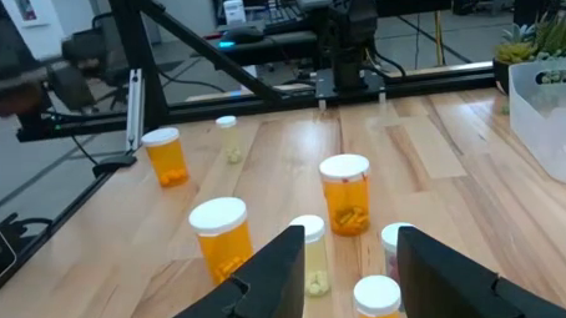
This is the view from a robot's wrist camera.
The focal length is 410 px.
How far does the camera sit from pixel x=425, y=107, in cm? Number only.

64.1

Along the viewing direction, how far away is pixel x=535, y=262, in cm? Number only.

29.5

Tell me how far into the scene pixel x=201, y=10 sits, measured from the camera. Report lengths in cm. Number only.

471.1

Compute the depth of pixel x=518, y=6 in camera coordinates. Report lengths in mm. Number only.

4074

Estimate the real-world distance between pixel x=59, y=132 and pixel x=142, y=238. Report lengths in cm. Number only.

45.9

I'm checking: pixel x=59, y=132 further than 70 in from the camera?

No.

